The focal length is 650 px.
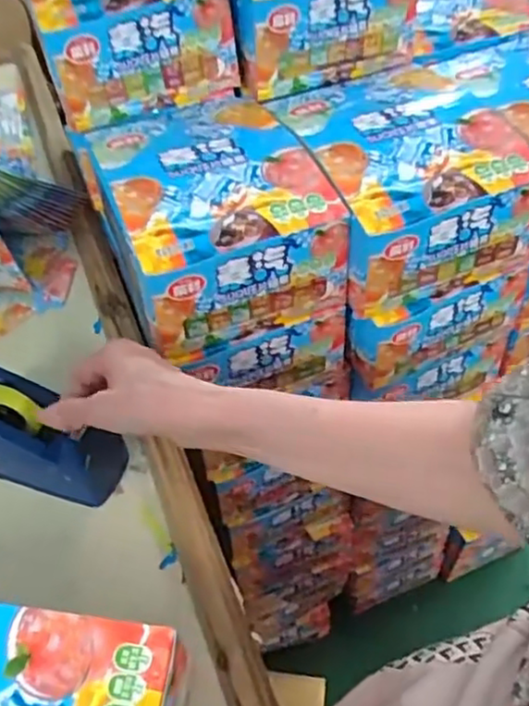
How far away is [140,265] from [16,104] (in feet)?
1.757

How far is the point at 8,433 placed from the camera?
1.507 ft

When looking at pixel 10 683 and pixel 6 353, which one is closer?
pixel 10 683

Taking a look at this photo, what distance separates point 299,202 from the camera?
0.471 metres

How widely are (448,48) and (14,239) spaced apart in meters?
0.466

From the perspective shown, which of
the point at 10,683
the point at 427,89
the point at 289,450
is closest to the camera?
the point at 10,683

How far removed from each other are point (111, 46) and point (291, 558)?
0.576m

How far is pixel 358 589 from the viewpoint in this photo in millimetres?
977

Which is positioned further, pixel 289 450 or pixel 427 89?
pixel 427 89

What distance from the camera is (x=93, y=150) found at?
1.765ft

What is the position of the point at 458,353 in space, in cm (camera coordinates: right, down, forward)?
(17.8, 0.0, 60.2)

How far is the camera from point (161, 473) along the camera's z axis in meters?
0.496

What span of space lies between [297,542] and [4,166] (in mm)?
555

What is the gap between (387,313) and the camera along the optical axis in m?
0.525

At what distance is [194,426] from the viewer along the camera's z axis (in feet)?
1.270

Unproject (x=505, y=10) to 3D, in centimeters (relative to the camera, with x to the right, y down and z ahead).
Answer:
(23.7, -33.7, 64.8)

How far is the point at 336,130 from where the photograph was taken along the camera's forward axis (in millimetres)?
520

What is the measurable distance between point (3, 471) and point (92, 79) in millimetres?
325

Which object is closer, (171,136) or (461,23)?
(171,136)

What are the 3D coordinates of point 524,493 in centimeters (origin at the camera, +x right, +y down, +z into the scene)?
(12.6, 6.8, 31.8)

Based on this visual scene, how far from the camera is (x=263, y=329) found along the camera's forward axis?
1.683 feet

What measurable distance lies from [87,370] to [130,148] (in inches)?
7.70

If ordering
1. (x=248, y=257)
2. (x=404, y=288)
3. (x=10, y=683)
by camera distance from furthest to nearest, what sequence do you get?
(x=404, y=288) > (x=248, y=257) > (x=10, y=683)
